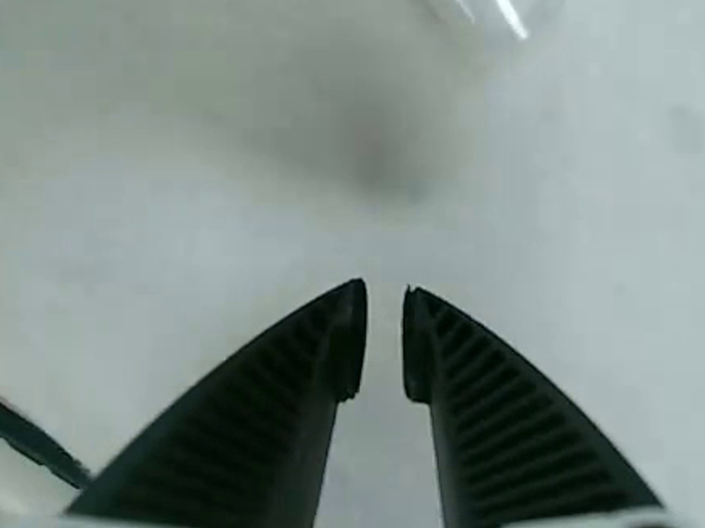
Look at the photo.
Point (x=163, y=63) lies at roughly 6.6 inches from the camera.
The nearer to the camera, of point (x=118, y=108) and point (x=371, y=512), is point (x=118, y=108).
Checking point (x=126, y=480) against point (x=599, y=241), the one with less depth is point (x=126, y=480).
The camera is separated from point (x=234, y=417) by 4.1 inches.
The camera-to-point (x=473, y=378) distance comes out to 4.3 inches.
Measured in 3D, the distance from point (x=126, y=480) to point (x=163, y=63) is 4.1 inches.
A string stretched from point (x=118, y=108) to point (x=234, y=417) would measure 4.0 inches.
